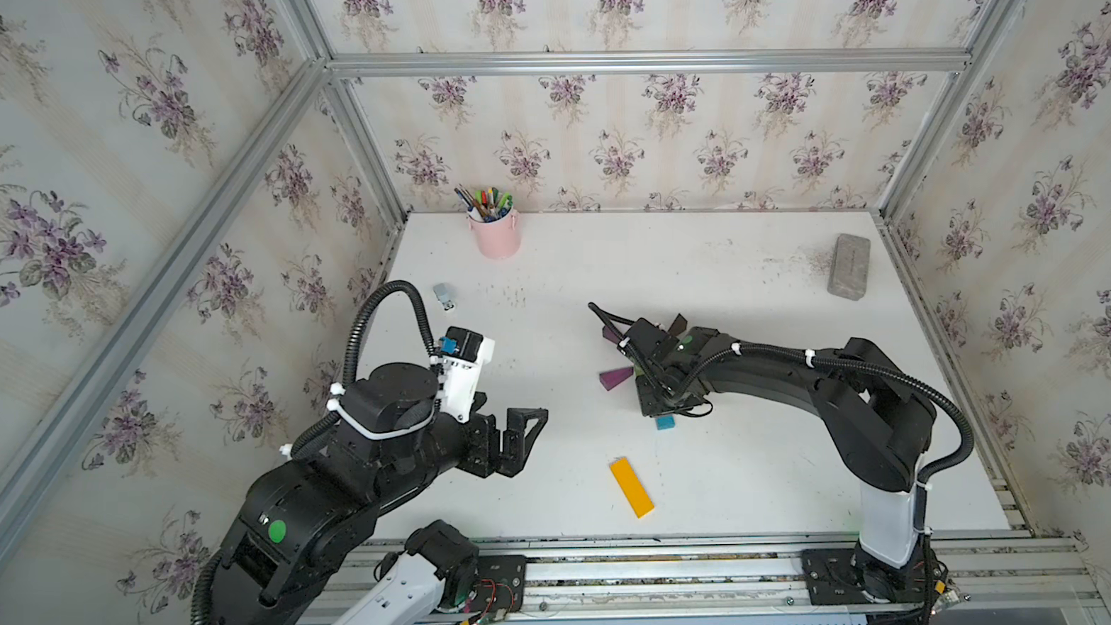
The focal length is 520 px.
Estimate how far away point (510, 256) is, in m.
1.135
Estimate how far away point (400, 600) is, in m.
0.582
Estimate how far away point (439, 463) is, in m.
0.492
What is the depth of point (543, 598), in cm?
73.3
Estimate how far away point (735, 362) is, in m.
0.608
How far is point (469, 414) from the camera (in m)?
0.524
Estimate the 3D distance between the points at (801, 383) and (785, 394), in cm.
3.6
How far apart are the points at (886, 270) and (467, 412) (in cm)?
94.9
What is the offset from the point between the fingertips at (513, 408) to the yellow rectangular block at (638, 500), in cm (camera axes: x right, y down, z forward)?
15.3, 19.9, 19.2
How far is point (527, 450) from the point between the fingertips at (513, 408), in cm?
7.8
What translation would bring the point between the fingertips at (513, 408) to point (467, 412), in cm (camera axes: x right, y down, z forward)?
-2.3, -2.5, -10.3
